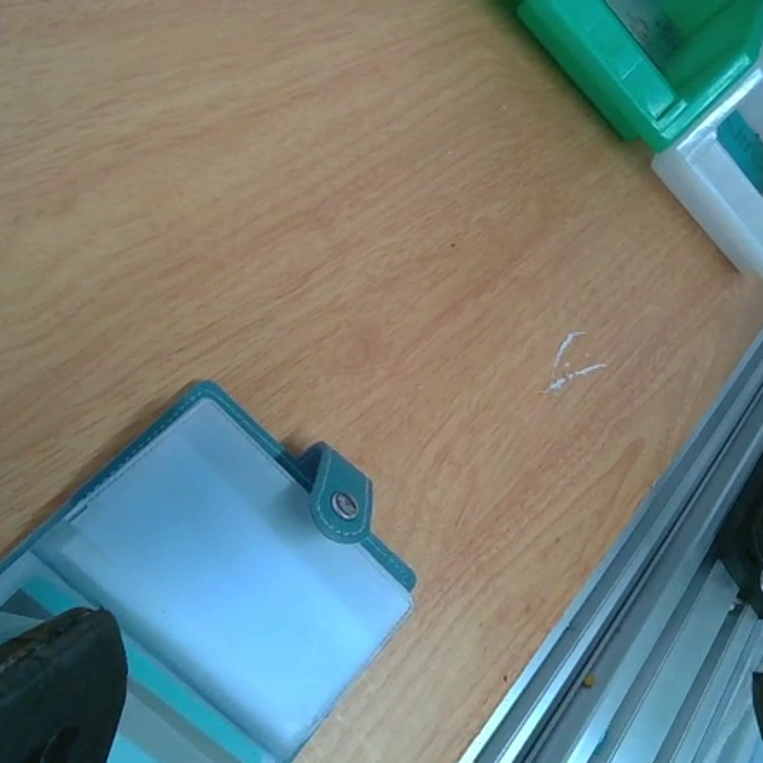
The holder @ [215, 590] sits 12 cm from the gripper's fingertips.
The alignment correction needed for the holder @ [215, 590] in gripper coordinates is 7 cm to the left and 6 cm down.
